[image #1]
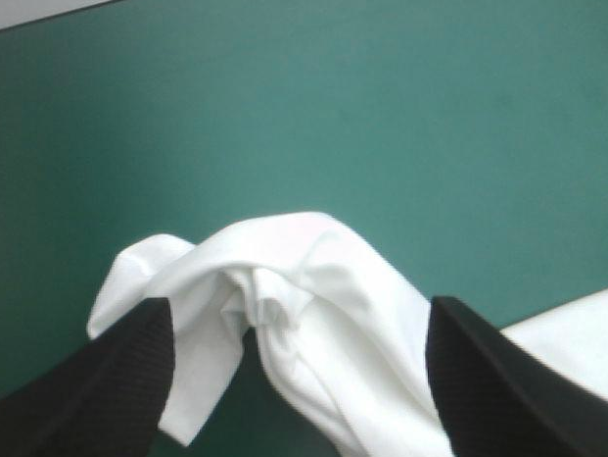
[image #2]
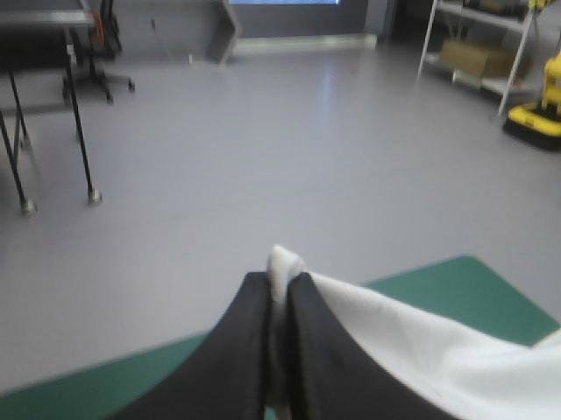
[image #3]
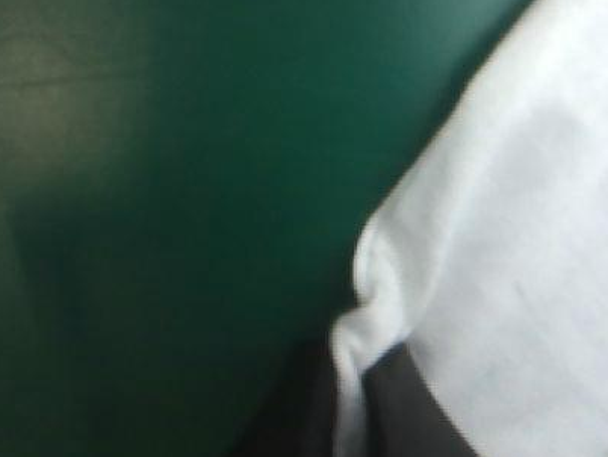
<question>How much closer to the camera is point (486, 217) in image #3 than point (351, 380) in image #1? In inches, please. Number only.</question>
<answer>4.6</answer>
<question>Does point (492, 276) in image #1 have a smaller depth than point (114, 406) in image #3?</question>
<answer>No.</answer>
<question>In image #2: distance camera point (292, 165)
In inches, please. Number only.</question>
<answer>107.0</answer>
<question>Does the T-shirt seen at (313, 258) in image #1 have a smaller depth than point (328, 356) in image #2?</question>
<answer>No.</answer>
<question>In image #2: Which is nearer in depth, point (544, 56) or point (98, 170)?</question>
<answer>point (98, 170)</answer>
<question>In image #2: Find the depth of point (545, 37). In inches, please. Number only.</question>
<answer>128.5</answer>
